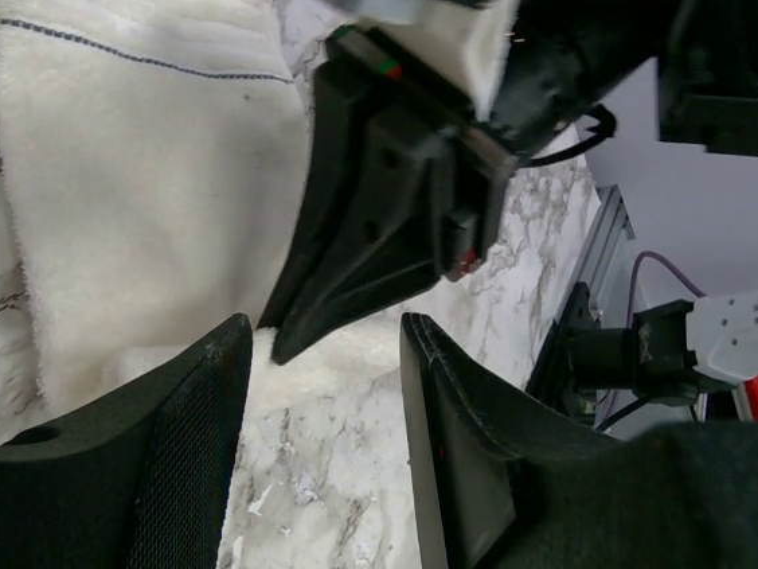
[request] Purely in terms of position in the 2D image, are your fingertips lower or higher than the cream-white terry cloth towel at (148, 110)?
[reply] lower
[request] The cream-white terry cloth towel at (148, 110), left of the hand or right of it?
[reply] left
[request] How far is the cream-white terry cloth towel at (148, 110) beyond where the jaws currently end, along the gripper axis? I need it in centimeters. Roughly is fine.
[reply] 13 cm
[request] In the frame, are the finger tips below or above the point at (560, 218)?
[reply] below
